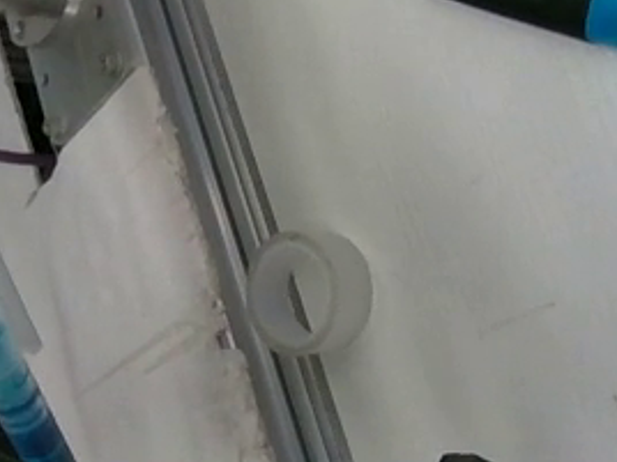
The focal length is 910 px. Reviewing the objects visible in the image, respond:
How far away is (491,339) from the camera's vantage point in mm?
314

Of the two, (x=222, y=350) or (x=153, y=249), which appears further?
(x=153, y=249)

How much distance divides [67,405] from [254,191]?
0.19 m

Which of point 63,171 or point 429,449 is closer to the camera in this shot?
point 429,449

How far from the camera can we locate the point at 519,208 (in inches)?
12.14

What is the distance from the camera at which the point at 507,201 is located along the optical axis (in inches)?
12.25

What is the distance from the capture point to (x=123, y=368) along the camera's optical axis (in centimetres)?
45.5

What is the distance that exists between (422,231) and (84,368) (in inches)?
9.08

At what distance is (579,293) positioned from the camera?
0.961ft

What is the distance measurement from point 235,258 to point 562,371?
15.6 centimetres

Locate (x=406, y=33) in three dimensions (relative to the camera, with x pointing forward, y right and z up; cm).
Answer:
(34.0, 3.3, 6.9)

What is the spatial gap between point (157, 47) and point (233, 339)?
144mm

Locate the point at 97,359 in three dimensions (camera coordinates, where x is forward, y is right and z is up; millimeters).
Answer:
(471, -112, -68)

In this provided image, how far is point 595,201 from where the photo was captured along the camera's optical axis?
29.0 cm

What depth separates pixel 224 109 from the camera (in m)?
0.41

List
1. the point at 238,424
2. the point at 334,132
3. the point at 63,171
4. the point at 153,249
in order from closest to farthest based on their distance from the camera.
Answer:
1. the point at 334,132
2. the point at 238,424
3. the point at 153,249
4. the point at 63,171

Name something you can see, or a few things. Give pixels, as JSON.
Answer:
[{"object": "clear tape ring", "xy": [309, 290]}]

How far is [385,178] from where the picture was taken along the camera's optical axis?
0.35 meters
